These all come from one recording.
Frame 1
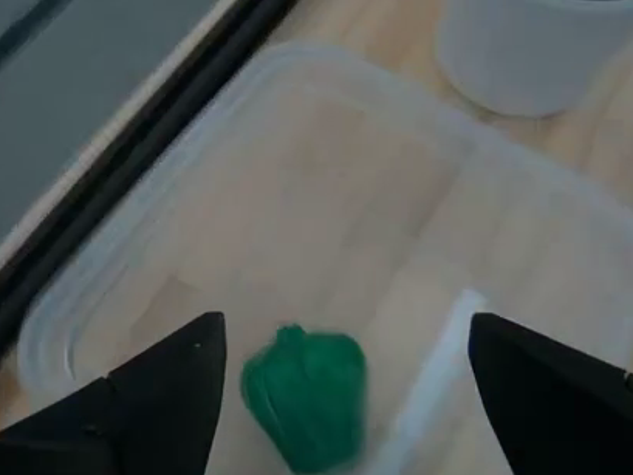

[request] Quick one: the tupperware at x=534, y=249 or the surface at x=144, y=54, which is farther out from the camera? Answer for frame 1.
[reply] the surface at x=144, y=54
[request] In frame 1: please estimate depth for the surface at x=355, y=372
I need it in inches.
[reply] 7.3 in
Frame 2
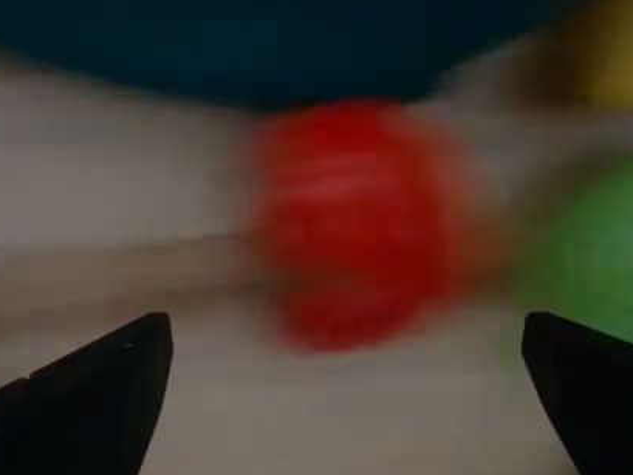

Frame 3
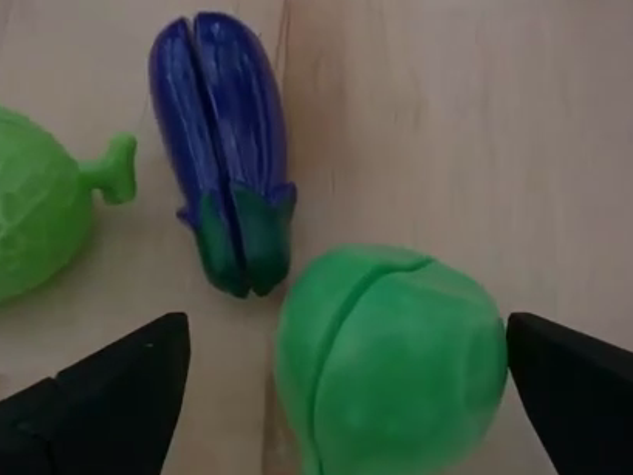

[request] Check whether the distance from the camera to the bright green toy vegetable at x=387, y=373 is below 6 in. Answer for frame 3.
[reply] yes
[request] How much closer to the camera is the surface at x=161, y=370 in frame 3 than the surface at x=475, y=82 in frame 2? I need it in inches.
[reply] 2.1 in
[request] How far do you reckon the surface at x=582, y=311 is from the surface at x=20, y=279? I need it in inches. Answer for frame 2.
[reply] 5.8 in
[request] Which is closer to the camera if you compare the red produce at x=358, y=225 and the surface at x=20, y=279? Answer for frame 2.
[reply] the red produce at x=358, y=225
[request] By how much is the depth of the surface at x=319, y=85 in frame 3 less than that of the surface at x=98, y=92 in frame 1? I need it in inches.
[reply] 44.3 in
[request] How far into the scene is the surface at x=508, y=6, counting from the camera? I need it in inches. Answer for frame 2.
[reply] 4.1 in
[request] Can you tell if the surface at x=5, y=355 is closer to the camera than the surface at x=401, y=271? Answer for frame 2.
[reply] no
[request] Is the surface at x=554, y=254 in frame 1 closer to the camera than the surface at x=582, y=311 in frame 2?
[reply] no
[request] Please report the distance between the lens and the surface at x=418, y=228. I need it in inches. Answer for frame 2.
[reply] 4.3 in
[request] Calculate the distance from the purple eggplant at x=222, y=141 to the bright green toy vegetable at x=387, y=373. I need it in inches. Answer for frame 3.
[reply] 2.7 in
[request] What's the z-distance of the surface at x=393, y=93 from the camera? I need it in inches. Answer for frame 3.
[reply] 6.4 in
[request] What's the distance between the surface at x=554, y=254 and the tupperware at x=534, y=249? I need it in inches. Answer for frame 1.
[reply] 0.4 in
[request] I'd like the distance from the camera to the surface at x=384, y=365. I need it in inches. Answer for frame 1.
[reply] 8.6 in
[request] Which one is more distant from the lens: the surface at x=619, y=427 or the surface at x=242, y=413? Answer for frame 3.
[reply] the surface at x=242, y=413
